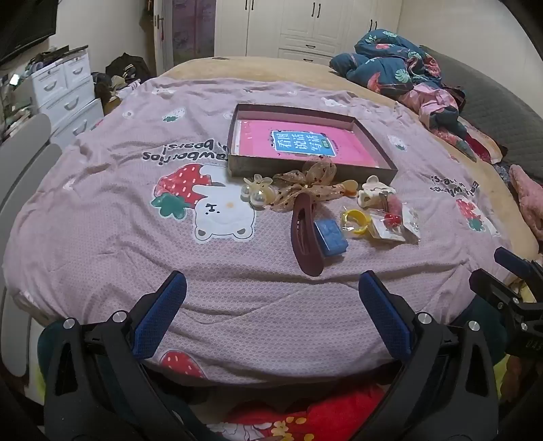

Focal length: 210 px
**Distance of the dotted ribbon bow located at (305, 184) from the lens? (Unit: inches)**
11.7 inches.

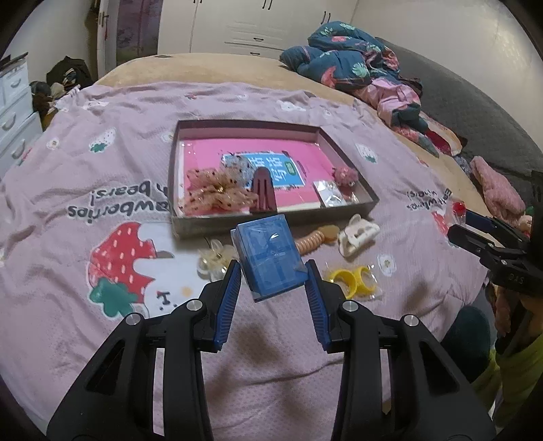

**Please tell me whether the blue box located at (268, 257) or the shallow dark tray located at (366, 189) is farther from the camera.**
The shallow dark tray.

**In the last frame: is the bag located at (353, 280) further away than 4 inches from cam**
Yes.

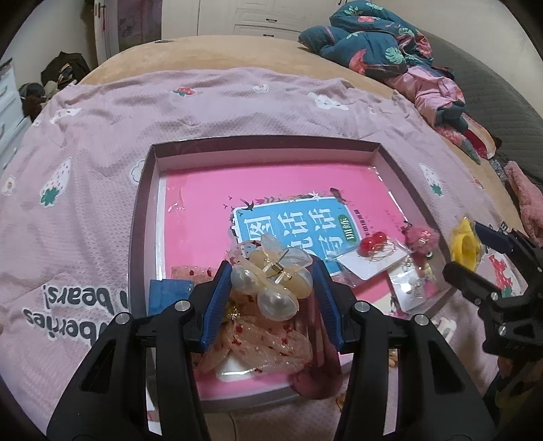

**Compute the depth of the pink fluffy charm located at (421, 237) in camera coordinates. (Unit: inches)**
7.4 inches.

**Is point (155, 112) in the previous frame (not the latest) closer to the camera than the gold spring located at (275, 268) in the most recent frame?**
No.

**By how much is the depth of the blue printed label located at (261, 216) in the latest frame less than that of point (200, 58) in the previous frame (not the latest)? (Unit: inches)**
30.6 inches.

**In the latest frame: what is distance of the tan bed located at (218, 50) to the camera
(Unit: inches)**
24.3 inches.

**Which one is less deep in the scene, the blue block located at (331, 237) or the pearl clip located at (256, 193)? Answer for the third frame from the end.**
The blue block.

